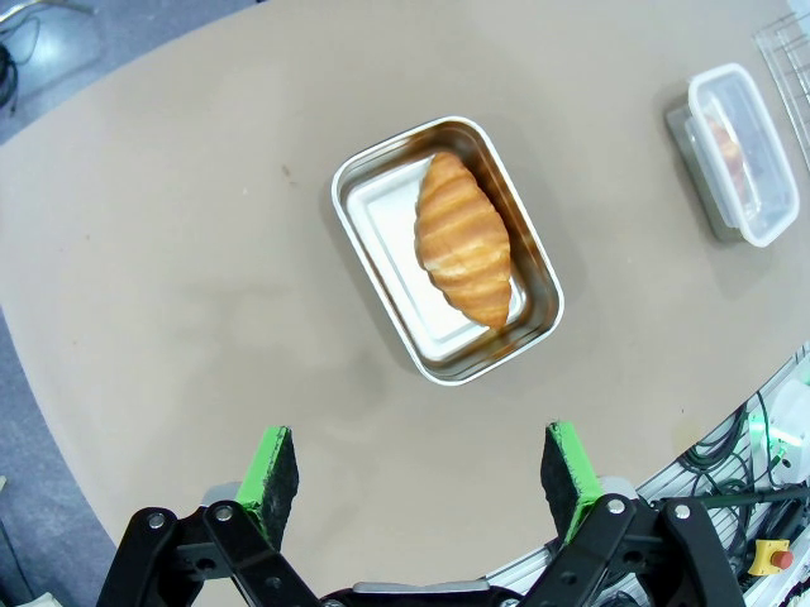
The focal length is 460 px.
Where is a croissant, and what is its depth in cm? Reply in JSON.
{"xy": [462, 239], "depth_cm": 33.9}
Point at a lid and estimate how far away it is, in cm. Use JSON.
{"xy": [735, 132], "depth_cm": 42.0}
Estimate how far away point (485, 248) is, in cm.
33.9
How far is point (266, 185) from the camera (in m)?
0.357
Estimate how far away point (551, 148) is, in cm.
38.9
